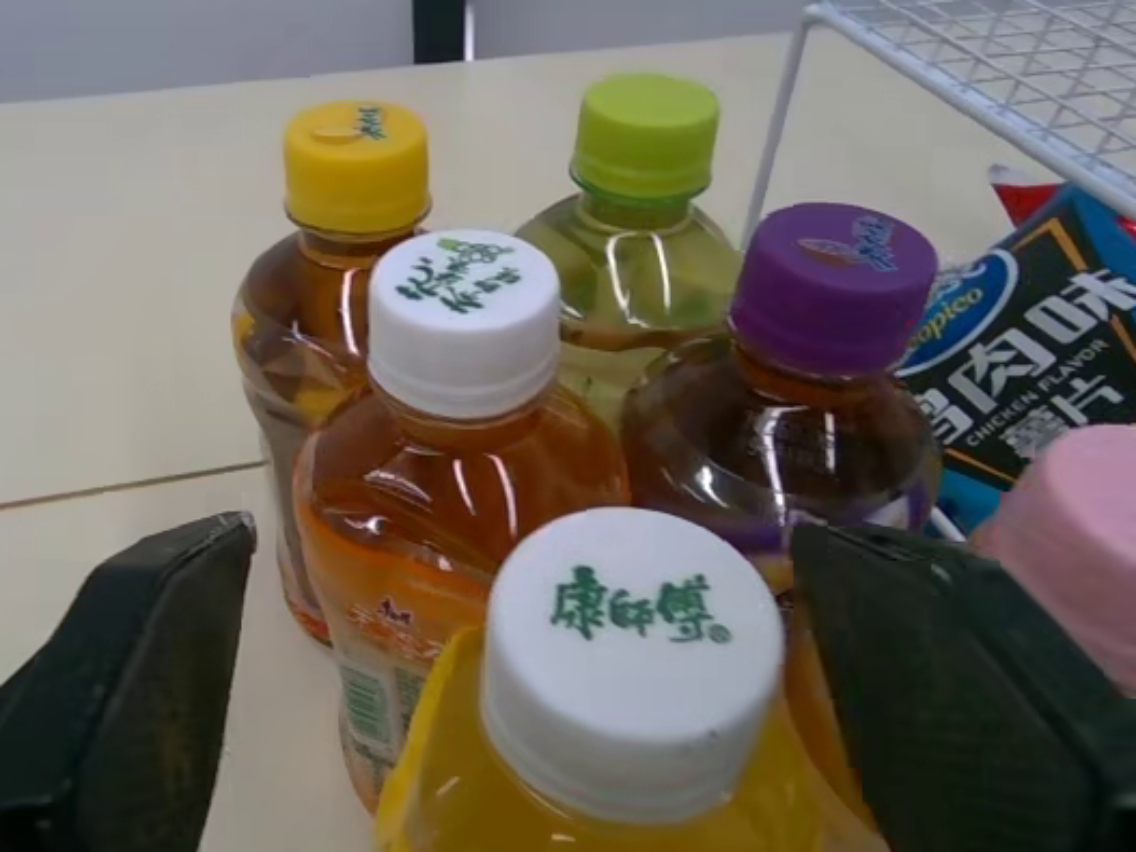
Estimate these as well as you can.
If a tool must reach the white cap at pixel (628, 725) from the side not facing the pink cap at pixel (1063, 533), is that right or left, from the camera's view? left
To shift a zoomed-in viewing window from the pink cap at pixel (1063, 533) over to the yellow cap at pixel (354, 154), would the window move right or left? left
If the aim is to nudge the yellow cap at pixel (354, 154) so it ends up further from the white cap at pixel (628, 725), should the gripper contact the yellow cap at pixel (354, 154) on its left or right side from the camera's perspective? right
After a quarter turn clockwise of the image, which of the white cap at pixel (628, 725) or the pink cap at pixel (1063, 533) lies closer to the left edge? the white cap
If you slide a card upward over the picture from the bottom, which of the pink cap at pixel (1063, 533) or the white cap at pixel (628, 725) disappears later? the pink cap
